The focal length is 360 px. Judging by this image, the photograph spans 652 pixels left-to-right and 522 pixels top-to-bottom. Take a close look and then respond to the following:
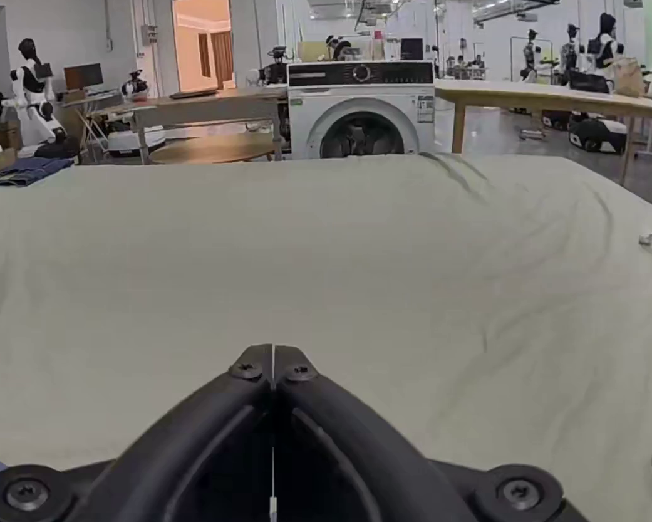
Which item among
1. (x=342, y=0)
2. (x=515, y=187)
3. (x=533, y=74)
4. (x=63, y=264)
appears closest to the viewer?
(x=63, y=264)

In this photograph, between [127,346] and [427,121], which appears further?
[427,121]

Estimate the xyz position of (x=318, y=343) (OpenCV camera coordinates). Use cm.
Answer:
(-0.6, 8.2, 35.2)

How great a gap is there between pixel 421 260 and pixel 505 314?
0.472 feet

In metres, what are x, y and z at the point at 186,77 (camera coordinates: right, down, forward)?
(-2.583, -3.402, 5.674)

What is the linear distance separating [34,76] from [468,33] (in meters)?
8.069

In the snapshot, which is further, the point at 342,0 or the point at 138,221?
the point at 342,0

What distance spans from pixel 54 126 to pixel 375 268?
13.041 ft

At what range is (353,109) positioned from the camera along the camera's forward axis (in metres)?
1.284

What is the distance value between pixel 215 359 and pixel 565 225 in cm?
58.4

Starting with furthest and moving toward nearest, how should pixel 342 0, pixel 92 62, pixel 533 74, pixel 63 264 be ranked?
pixel 342 0 → pixel 533 74 → pixel 92 62 → pixel 63 264

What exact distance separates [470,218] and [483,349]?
31.2 centimetres

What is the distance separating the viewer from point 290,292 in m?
0.426

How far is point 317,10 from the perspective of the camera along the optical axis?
6.701m

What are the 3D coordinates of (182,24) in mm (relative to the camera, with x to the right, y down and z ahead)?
(-2610, -4366, 5233)

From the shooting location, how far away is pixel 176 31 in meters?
5.048

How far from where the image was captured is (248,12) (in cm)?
492.8

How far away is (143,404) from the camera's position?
27.1 cm

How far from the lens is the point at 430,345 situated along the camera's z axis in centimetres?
34.5

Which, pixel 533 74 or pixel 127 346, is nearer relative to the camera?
pixel 127 346

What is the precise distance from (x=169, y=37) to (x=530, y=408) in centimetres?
694.9

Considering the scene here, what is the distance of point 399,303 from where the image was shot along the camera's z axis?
1.326ft

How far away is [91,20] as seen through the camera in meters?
4.044
